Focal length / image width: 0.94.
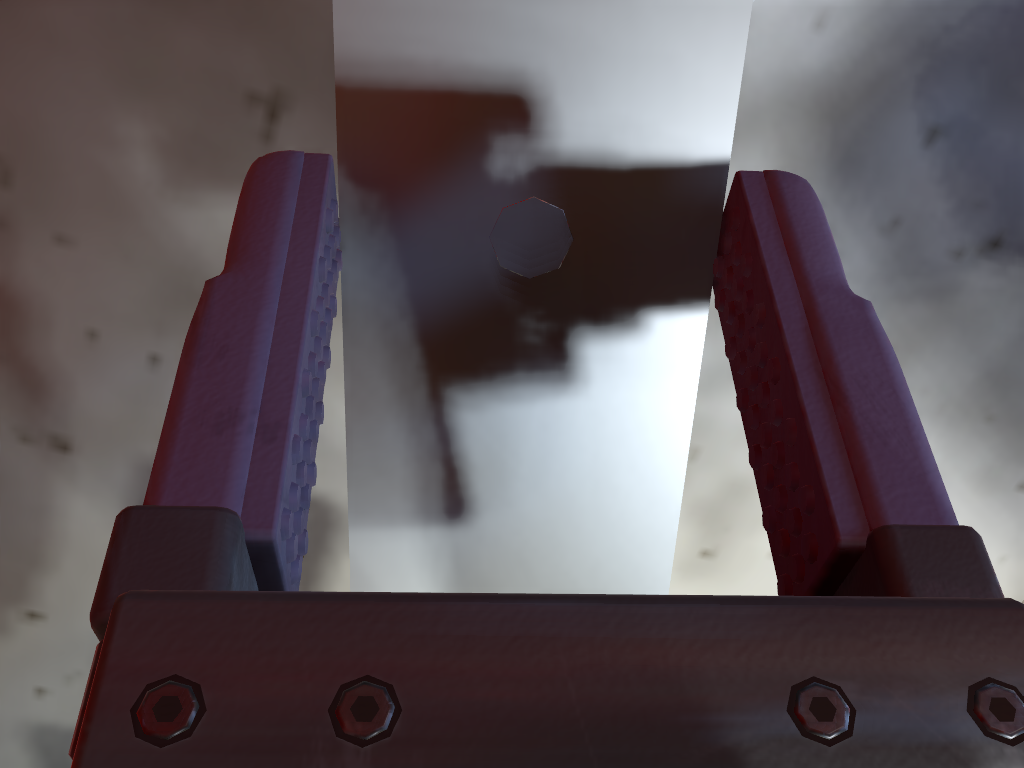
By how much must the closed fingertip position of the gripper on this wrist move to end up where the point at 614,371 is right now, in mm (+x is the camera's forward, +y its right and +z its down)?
(8, 12, 21)

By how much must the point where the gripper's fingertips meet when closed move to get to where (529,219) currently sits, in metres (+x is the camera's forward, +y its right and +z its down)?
(-0.002, 0.000, 0.002)

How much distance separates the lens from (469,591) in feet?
0.497

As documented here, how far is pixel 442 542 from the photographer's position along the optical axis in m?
0.147

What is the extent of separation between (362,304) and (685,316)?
4.4 cm

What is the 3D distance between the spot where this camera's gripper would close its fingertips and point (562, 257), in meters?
0.007

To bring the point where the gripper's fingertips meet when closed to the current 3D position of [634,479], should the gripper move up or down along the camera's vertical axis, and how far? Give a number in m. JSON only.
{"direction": "down", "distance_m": 0.037}

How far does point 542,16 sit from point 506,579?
8.2 cm

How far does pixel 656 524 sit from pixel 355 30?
82mm

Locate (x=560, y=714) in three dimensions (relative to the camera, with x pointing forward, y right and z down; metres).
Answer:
(0.066, 0.003, 0.023)

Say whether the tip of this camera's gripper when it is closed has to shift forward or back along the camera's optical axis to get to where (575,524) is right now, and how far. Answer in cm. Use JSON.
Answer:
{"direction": "forward", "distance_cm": 1.9}

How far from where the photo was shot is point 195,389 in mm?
94

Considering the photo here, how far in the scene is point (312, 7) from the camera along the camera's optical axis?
0.199 m

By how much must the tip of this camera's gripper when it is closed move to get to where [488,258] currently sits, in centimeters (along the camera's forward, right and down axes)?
(0.0, -0.6, 0.6)

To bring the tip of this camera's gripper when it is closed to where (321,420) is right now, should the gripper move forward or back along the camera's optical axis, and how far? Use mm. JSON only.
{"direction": "back", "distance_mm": 19}

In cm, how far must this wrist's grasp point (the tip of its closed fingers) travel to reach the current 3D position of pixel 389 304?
2.3

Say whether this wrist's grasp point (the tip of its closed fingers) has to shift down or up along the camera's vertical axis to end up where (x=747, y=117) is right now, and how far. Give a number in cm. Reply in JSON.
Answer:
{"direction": "up", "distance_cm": 3.7}

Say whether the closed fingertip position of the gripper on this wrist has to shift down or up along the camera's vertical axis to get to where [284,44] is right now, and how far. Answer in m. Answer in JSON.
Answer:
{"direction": "up", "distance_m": 0.048}

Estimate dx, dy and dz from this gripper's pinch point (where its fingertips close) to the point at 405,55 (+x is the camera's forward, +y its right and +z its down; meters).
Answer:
(-0.011, -0.015, -0.017)

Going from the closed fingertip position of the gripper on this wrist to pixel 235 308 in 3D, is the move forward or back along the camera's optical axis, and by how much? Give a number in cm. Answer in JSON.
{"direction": "back", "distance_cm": 2.7}
